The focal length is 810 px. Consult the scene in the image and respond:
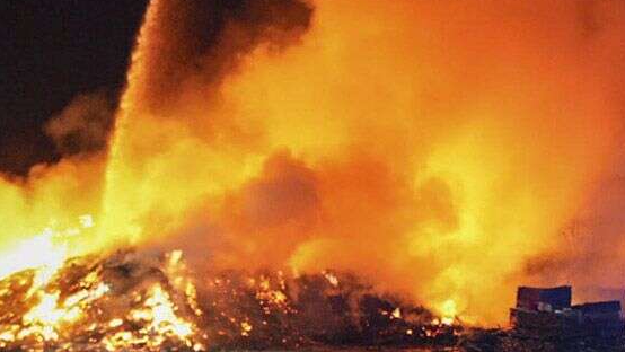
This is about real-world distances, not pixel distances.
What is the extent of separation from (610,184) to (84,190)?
15163 mm

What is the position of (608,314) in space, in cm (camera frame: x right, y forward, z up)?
(548, 1458, -256)

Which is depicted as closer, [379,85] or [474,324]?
[474,324]

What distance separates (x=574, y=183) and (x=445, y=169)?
3497mm

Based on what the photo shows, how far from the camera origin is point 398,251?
21068 mm

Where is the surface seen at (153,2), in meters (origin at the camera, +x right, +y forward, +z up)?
(-5.26, 28.18, 5.84)

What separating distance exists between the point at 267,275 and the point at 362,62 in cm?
688

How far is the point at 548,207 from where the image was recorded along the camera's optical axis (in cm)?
2045

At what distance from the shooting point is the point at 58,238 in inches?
883

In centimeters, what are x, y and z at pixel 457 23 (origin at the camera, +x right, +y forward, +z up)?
(409, 2260, 429)

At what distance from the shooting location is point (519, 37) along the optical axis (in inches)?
856

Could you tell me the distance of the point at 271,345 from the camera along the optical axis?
18018 mm

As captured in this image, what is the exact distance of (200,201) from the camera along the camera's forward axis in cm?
2153

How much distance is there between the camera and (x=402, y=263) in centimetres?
2082

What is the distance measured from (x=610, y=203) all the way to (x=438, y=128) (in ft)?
17.0

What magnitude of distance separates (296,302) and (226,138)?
5864 mm

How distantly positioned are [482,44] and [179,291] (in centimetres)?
1053

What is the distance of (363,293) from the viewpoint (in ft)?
66.4

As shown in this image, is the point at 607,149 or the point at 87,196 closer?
the point at 607,149

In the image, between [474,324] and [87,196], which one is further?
[87,196]

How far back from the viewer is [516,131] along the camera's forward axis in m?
21.5
